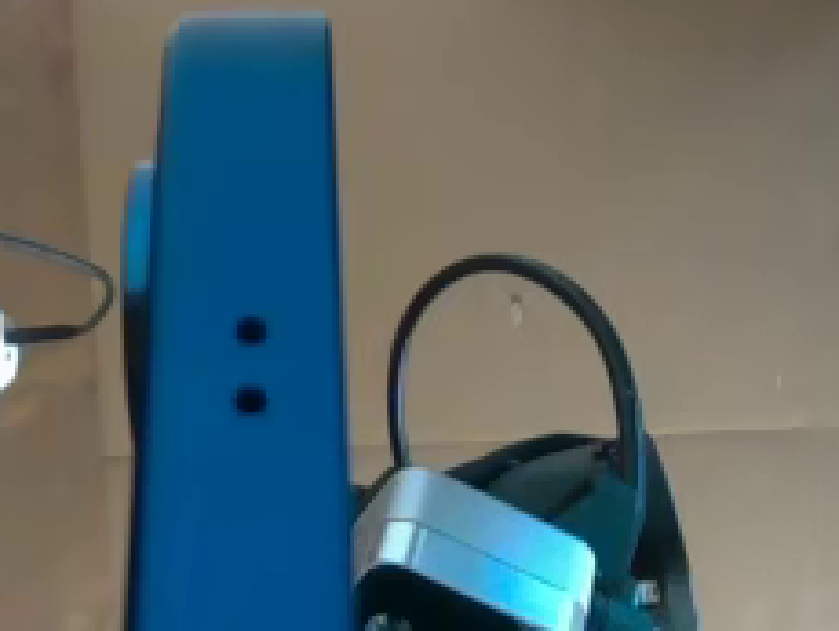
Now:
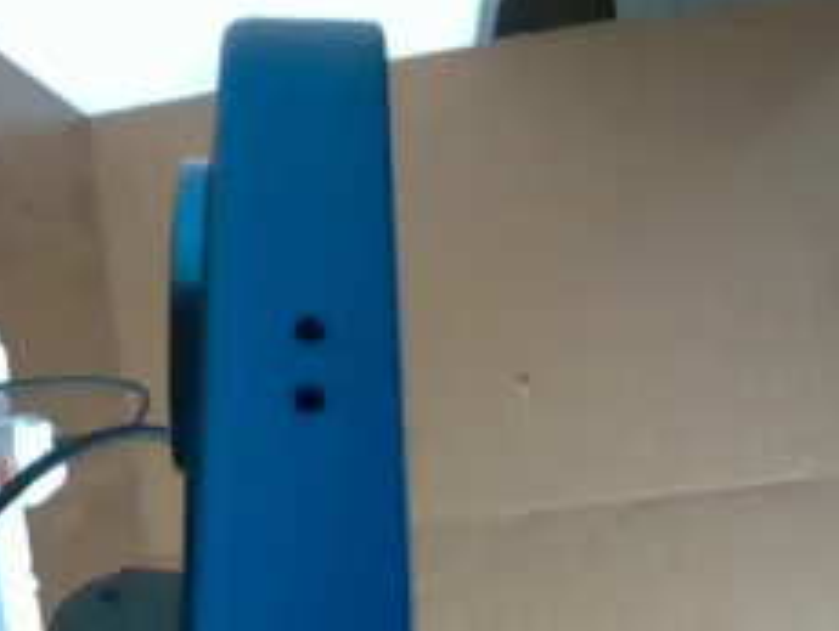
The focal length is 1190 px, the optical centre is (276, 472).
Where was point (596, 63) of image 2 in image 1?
out of view
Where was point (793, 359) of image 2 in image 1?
[802, 302]
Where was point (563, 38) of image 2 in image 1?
out of view
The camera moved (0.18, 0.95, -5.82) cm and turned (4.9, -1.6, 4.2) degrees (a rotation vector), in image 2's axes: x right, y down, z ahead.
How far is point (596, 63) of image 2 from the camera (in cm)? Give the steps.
Same point in image 1: out of view, so can't triangulate
Estimated depth ≈ 100.0 cm
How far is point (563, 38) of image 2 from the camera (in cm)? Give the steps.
Same point in image 1: out of view, so can't triangulate
Estimated depth ≈ 100.3 cm
